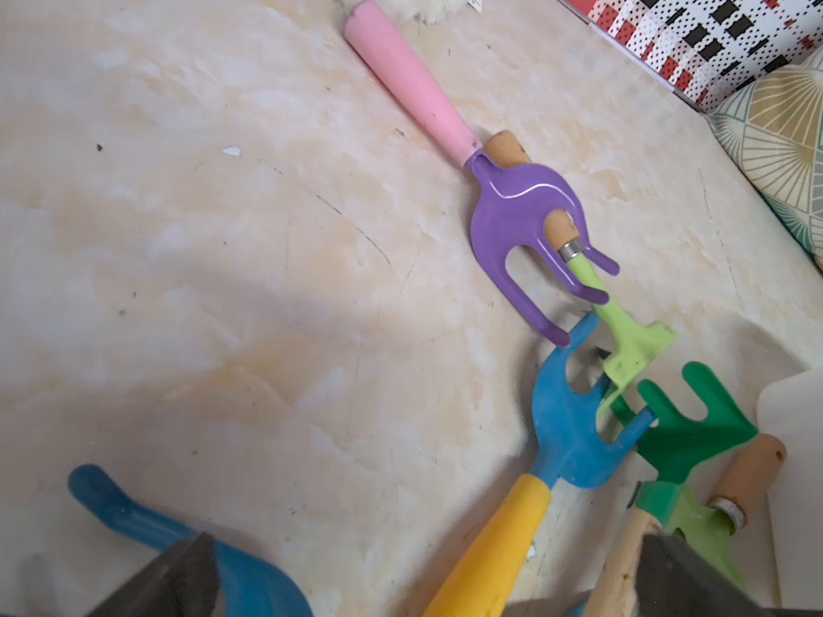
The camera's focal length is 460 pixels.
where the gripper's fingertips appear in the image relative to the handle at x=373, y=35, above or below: Below
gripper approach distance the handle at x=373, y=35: 23 cm
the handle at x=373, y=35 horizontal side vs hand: Left
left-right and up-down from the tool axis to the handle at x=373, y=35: Left: 3 cm; up: 10 cm
